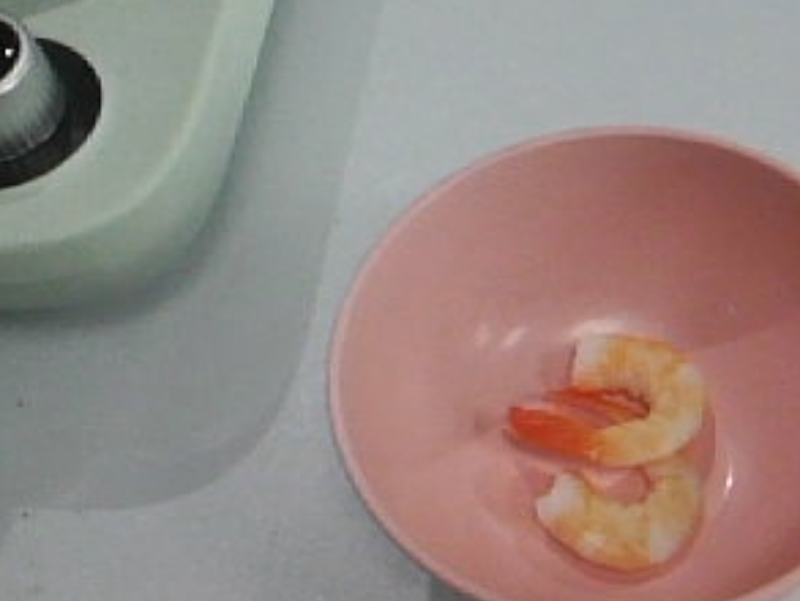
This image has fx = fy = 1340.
Does the orange-pink shrimp at x=640, y=383 have a width larger than 8 centimetres?
=> no
Can you tell how far the pink bowl at x=675, y=236 is from the camera? Answer in centimetres. Round it. Say it as you would aloud.
=> thirty-five centimetres
